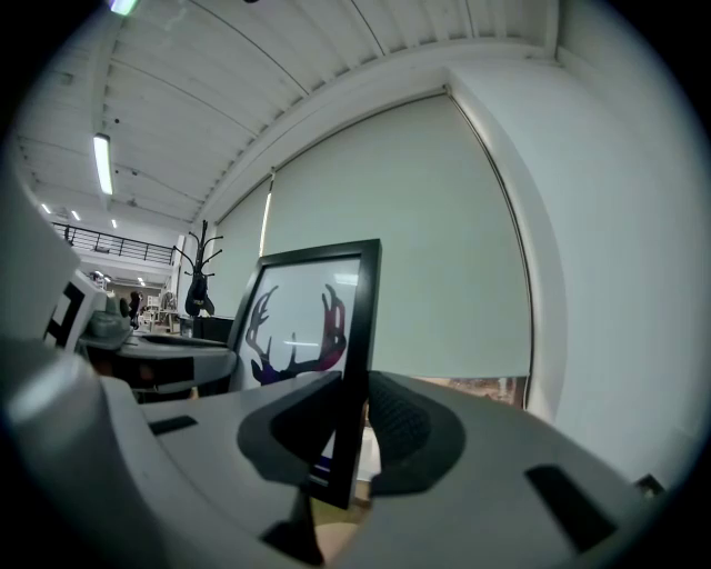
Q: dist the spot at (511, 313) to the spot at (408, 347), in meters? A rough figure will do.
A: 0.5
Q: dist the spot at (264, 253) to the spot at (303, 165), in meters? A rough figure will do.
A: 0.9
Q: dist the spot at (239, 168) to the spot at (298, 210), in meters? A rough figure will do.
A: 1.3
